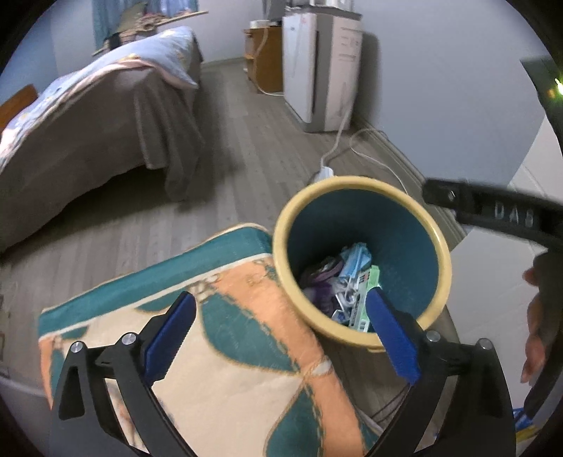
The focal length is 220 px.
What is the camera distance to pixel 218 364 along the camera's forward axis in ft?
0.655

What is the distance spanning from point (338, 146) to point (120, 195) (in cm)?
91.7

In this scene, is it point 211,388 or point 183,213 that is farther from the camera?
point 183,213

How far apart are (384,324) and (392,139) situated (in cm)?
85.1

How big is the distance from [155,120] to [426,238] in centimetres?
67.9

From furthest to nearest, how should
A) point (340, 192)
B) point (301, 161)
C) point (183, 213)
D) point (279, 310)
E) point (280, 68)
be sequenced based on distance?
1. point (280, 68)
2. point (301, 161)
3. point (183, 213)
4. point (340, 192)
5. point (279, 310)

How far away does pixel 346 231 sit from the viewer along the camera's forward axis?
400 mm

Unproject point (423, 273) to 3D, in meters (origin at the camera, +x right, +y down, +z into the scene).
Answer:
(0.217, 0.063, 0.278)

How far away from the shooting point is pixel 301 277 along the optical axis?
1.405ft

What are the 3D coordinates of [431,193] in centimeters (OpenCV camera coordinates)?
(9.8, -2.5, 11.6)

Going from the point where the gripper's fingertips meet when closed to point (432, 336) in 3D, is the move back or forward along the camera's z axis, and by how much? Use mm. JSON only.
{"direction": "back", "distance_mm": 68}

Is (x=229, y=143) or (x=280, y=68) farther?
(x=280, y=68)

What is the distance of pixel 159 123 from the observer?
0.481 m

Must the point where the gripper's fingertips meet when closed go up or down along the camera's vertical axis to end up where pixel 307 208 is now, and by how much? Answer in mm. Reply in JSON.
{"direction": "up", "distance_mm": 68}

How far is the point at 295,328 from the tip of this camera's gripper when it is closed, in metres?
0.118

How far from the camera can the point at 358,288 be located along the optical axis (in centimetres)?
38.0

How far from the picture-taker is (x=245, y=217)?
2.012 feet

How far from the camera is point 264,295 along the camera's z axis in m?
0.246

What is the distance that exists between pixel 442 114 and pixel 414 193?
30.7 cm

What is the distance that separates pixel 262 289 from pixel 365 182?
225 mm

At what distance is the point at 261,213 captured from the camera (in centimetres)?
62.1

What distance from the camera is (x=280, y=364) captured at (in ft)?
0.651

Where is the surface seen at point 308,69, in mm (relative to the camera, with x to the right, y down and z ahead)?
(101, -629, 661)

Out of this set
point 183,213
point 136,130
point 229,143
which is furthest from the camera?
point 229,143

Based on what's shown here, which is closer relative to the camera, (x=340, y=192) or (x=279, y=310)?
(x=279, y=310)

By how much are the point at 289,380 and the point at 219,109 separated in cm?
131.5

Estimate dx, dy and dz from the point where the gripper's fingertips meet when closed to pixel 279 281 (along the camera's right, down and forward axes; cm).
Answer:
(-0.3, 2.0, 10.4)
